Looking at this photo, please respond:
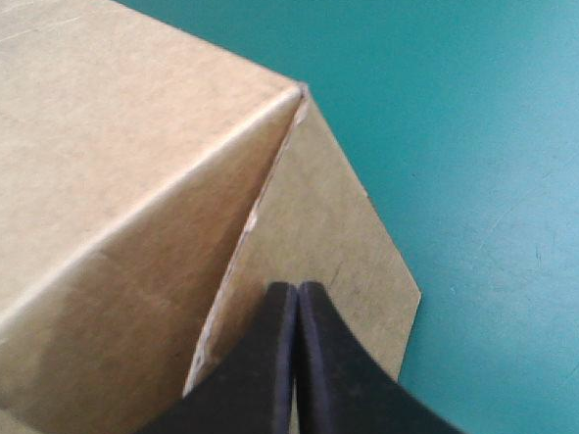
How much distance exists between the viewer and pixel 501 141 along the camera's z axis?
0.934 feet

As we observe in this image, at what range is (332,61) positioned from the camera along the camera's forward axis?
0.352 m

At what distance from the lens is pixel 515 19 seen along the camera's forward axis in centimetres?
29.9

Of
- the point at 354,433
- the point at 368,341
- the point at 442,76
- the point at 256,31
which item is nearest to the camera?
the point at 354,433

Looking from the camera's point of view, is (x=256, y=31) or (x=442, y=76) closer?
(x=442, y=76)

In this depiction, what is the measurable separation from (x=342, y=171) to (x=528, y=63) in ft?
0.697

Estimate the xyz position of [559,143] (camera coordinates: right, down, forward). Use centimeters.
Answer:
(15.1, -4.1, 27.0)

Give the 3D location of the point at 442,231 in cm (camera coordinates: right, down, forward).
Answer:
(9.0, 0.9, 28.6)

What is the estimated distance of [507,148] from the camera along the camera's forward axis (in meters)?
0.282

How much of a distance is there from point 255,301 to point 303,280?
0.075 ft

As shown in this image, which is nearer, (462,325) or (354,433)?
(354,433)

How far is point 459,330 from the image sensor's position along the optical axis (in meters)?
0.268

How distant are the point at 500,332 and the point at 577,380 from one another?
39 millimetres

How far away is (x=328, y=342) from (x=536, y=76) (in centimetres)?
26.2

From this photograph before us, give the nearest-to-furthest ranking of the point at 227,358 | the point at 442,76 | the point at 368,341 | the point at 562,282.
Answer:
the point at 227,358 < the point at 368,341 < the point at 562,282 < the point at 442,76

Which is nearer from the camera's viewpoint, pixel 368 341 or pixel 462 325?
pixel 368 341

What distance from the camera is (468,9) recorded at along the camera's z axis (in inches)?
12.42

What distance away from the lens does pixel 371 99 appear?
330mm

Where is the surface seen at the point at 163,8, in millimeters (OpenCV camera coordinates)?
(-120, -198, 452)

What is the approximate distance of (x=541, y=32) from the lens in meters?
0.290

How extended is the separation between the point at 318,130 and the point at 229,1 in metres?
0.342

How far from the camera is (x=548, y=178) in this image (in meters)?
0.268

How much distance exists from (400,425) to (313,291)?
4.8 centimetres
